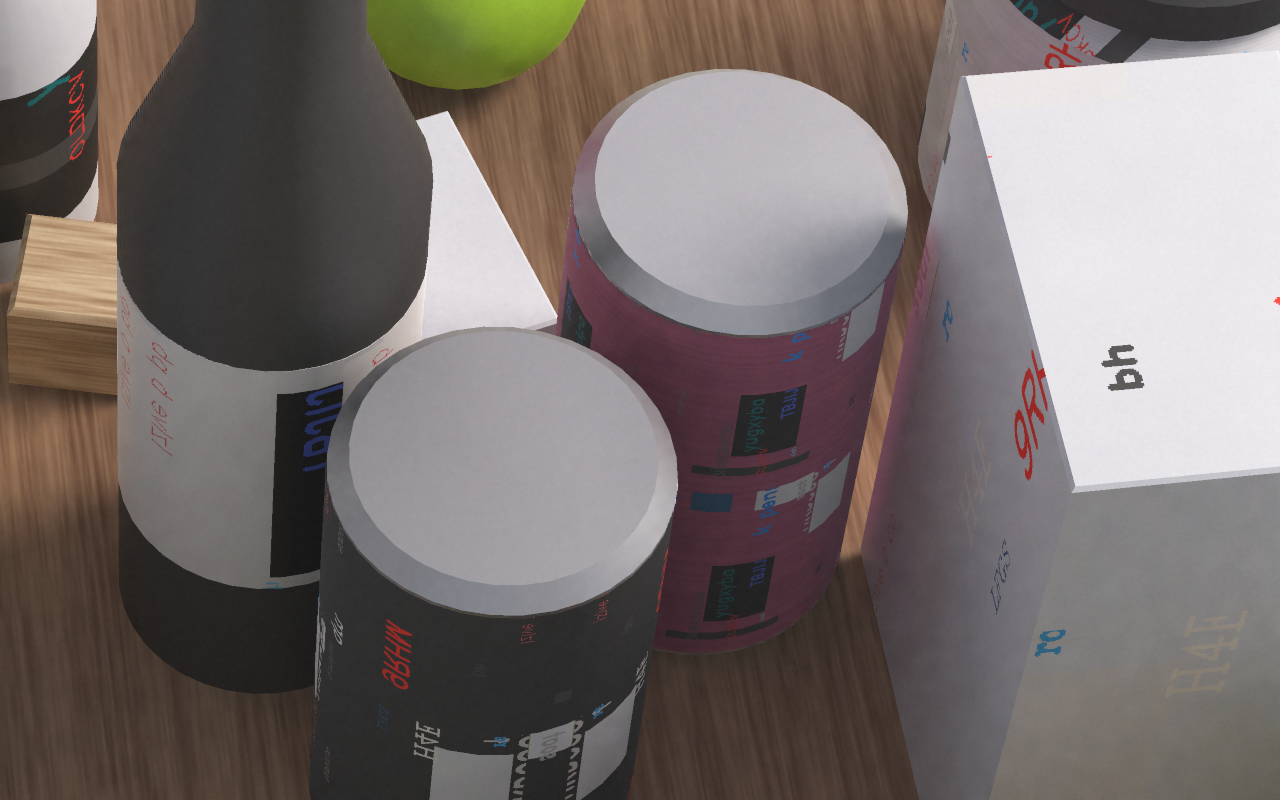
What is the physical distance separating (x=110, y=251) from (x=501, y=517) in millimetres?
179

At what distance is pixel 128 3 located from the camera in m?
1.15

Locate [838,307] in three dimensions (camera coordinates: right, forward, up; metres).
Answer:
(0.038, 0.964, 0.018)

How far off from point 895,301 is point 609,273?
6.43 inches

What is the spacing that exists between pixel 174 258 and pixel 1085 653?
0.19 metres

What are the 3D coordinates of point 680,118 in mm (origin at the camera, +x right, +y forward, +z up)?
(8, 984, 55)

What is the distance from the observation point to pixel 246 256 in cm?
92.5

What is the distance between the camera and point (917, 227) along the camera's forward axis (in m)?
1.13

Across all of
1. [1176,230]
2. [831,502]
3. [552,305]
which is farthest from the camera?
[552,305]

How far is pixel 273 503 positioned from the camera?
98.5 cm

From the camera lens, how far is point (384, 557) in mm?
921

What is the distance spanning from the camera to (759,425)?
0.98m

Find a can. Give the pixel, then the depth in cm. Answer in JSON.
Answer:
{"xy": [489, 574], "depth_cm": 91.8}

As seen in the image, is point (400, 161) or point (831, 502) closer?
point (400, 161)

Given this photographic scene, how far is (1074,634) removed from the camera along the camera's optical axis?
0.93 metres

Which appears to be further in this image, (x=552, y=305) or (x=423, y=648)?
(x=552, y=305)

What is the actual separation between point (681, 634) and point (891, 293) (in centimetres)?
10.1

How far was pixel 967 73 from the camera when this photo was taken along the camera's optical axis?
108.1 cm
